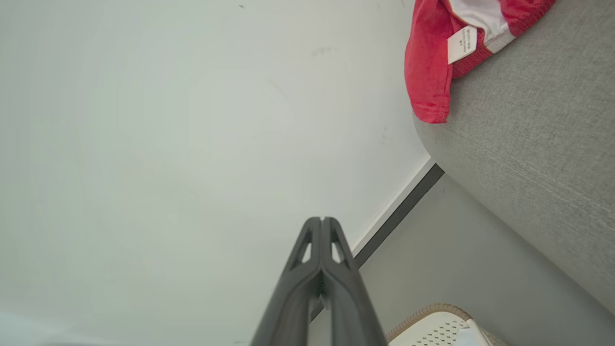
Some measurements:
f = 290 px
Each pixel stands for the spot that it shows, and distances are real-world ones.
distance from pixel (395, 12) to pixel (506, 51) is roughly 16 in
The picture puts pixel (395, 12) at a depth of 23 in.
Between pixel (402, 231) and pixel (510, 186), the one lying at greater depth is pixel (402, 231).
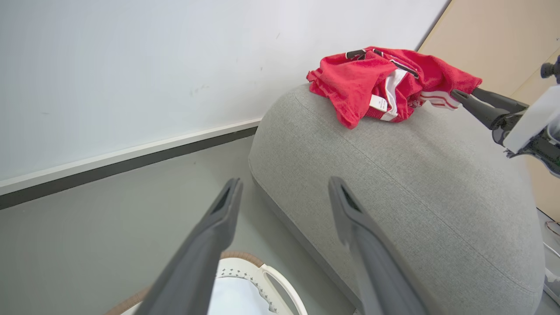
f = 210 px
distance from pixel (322, 219) to pixel (437, 84) is roughly 13 in
The picture puts pixel (366, 93) at a depth of 14 in.
Between pixel (48, 136) and pixel (488, 192), the one lying at greater depth is pixel (48, 136).
